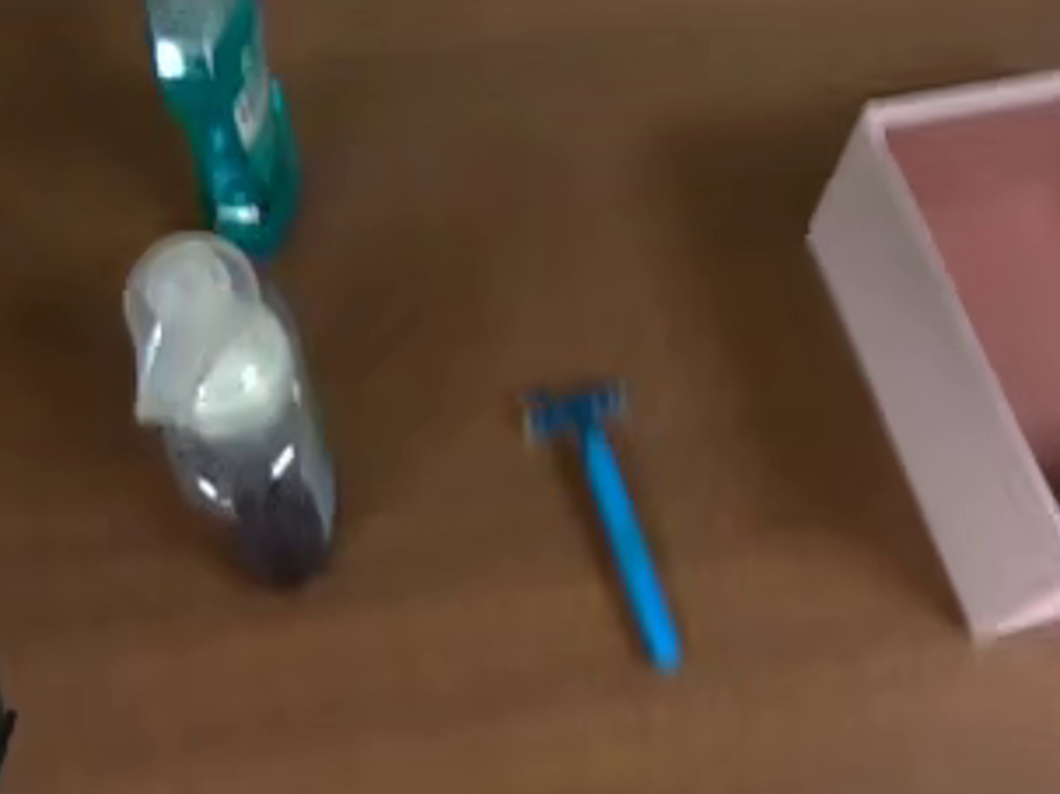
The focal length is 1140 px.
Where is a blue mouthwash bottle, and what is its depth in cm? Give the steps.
Pixel: (218, 89)
Edge pixels: (159, 74), (261, 49)
Size in the image = √((261 − 159)² + (74 − 49)²) = 105 px
True size ≈ 3.9 cm
Depth = focal length × true size / size in the image = 1140 × 3.9 / 105 = 42.3 cm
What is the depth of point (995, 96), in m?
0.459
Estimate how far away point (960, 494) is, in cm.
42.6
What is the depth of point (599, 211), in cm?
52.6
